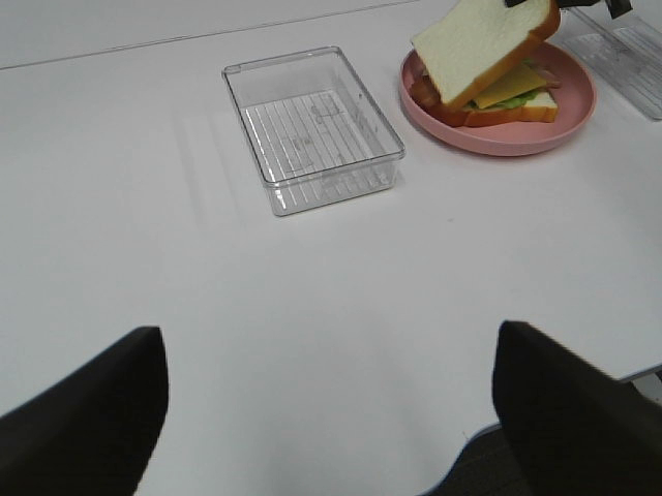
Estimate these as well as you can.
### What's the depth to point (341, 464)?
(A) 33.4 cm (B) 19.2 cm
(A) 33.4 cm

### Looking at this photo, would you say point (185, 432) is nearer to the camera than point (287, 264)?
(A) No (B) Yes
(B) Yes

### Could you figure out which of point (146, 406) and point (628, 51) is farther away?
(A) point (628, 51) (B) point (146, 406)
(A) point (628, 51)

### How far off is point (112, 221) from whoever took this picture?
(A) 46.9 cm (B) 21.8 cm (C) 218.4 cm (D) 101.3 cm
(A) 46.9 cm

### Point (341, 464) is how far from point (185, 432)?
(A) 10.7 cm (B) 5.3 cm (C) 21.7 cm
(A) 10.7 cm

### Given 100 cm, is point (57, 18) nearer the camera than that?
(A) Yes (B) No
(A) Yes

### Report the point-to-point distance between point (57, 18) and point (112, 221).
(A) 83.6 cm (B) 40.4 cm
(B) 40.4 cm

